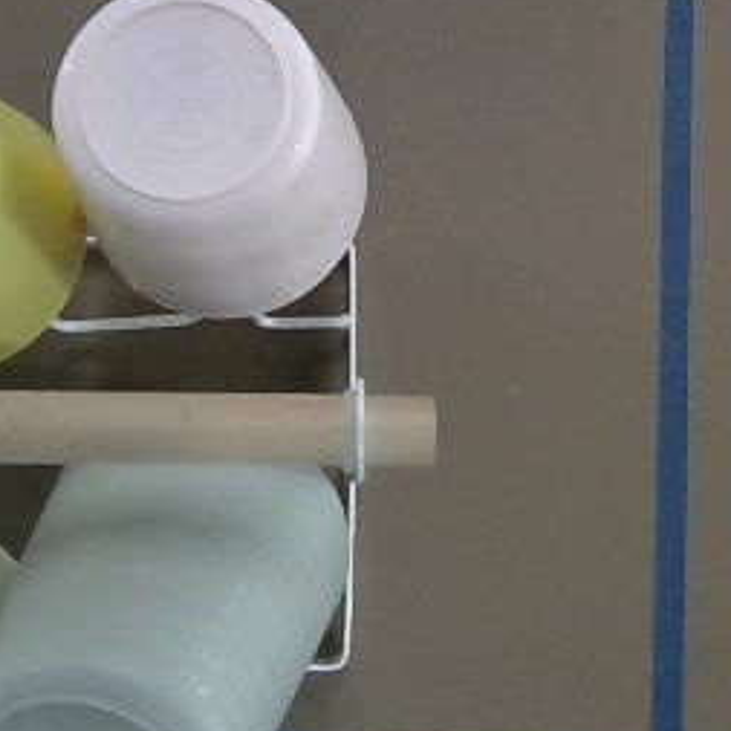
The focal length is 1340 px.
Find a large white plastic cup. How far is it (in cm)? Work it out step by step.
Location: (174, 593)
Edges: (10, 594), (281, 717)
Size in the image = sqrt((281 - 10)^2 + (717 - 594)^2) = 298 px
Actual size ≈ 6.1 cm
Distance = focal length * actual size / size in the image = 1340 * 6.1 / 298 = 27.4 cm
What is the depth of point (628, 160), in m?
0.451
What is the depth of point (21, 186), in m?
0.298
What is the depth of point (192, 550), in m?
0.276
